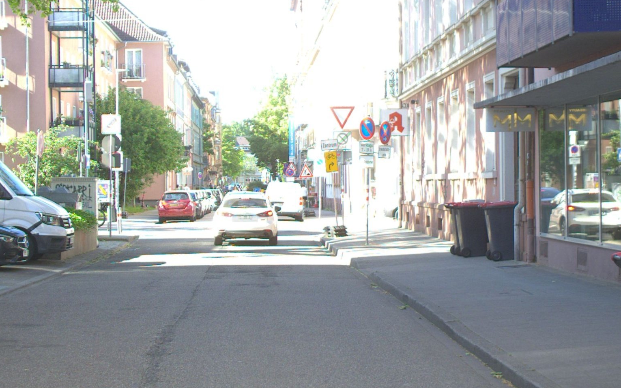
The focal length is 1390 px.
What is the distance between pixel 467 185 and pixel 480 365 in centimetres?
2130

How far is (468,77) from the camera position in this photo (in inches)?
1304

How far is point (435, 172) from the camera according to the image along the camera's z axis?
40.0 metres

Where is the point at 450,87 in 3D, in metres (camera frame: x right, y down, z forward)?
(3.65, -2.77, 36.51)

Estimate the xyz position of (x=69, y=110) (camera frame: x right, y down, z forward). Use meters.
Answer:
(-12.38, -4.28, 71.03)

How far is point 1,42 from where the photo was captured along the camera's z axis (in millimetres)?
67814

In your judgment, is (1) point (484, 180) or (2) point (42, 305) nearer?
(2) point (42, 305)

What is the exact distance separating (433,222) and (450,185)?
148 inches

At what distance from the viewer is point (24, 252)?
86.3ft

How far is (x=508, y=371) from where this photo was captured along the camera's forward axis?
11531 millimetres

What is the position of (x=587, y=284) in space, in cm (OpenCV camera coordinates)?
(385, 124, 1939)

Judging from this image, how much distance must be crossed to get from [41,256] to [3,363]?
14.7 metres

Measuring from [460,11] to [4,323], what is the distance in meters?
20.2

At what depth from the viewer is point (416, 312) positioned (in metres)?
17.5

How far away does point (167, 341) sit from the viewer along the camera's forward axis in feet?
46.7

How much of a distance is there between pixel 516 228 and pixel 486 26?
6619 mm

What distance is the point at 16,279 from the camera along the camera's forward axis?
81.2ft

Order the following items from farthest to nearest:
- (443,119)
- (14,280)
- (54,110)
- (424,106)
(54,110), (424,106), (443,119), (14,280)

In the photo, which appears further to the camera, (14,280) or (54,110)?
(54,110)

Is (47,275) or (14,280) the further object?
(47,275)

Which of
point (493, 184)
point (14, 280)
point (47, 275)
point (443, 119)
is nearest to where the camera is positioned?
point (14, 280)

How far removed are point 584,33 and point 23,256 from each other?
13118 millimetres

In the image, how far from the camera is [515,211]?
988 inches
